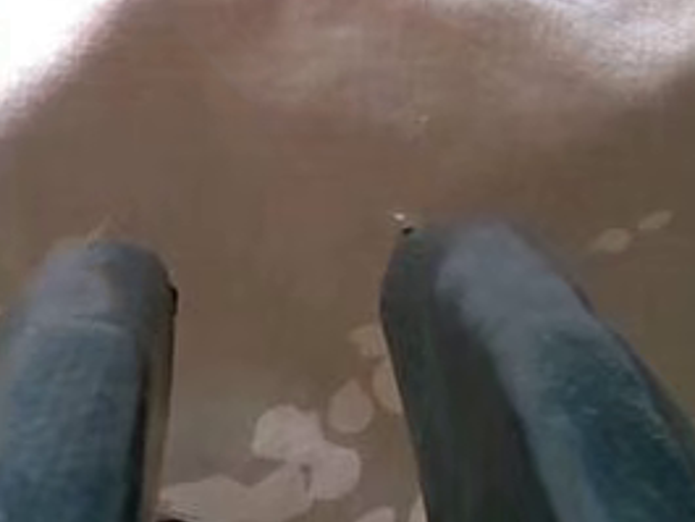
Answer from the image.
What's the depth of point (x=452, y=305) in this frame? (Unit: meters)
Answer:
0.085
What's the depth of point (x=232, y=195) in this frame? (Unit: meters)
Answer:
0.157
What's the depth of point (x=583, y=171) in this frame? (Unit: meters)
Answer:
0.166
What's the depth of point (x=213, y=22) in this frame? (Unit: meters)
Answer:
0.143
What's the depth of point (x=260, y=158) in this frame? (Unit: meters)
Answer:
0.154
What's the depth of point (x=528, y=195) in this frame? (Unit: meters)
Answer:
0.166
